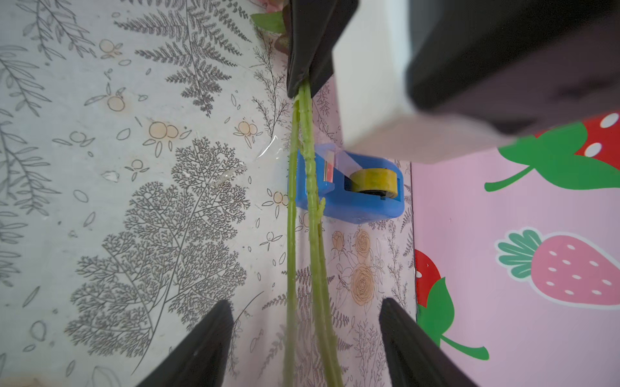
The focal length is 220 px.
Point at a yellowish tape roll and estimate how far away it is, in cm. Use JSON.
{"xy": [373, 180], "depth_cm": 19.2}
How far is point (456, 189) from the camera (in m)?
0.326
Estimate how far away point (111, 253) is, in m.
0.121
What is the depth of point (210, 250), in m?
0.152
